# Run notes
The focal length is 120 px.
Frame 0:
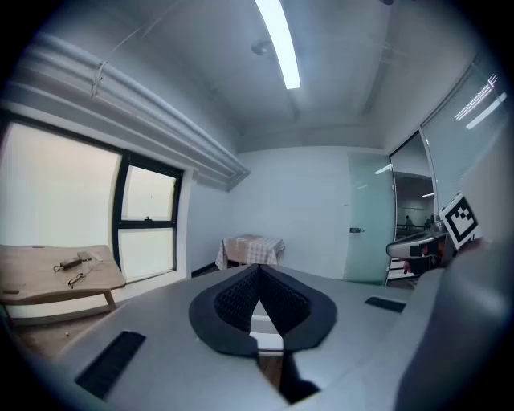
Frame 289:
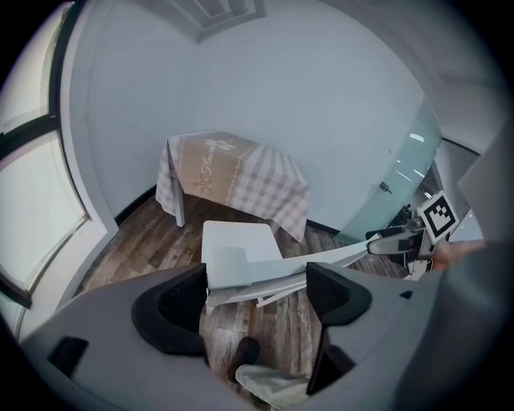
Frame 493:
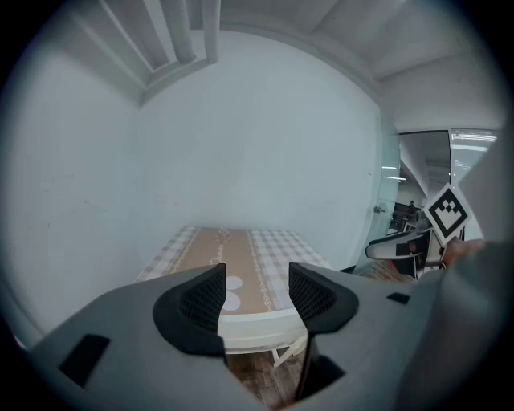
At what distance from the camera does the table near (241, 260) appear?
Around 0.48 m
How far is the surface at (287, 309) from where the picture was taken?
Around 0.28 m
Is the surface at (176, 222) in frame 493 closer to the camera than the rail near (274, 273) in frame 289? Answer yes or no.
No
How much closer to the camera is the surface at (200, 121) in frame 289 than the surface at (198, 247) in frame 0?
0.88 m
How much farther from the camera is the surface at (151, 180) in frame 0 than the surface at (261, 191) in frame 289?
0.72 m
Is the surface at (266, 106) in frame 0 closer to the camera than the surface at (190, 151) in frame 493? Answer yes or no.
No
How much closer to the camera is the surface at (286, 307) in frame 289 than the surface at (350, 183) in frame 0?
1.03 m
